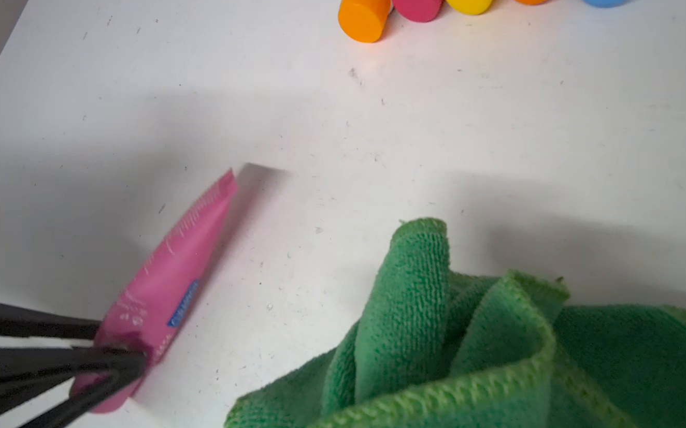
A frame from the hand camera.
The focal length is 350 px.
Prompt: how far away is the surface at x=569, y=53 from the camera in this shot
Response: approximately 13.5 centimetres

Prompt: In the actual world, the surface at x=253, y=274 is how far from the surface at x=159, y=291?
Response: approximately 5.2 centimetres

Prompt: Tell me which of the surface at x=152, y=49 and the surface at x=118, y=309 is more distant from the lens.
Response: the surface at x=152, y=49

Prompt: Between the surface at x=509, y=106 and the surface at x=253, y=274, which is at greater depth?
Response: the surface at x=253, y=274

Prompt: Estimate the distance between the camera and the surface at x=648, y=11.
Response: approximately 12.4 centimetres

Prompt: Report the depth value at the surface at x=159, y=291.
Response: approximately 19.8 centimetres

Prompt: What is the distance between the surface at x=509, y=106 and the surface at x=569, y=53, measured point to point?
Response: approximately 3.0 centimetres

